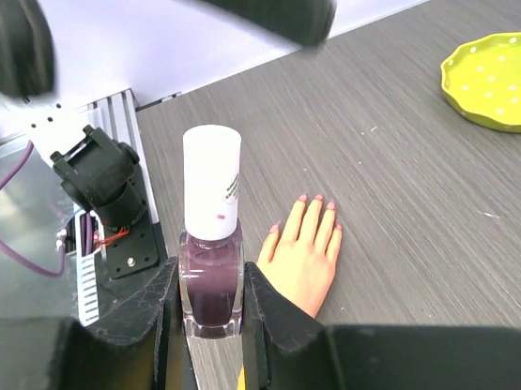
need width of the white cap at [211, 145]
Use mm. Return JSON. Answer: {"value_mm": 15}
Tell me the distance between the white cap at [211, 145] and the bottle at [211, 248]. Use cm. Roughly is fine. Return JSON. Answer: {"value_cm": 3}
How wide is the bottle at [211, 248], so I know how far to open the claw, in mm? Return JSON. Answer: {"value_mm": 17}
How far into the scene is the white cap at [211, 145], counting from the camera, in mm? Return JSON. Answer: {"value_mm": 94}
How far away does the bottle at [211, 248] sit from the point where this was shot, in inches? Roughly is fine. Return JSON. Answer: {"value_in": 4}
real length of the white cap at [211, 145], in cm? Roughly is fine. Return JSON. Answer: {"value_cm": 3}
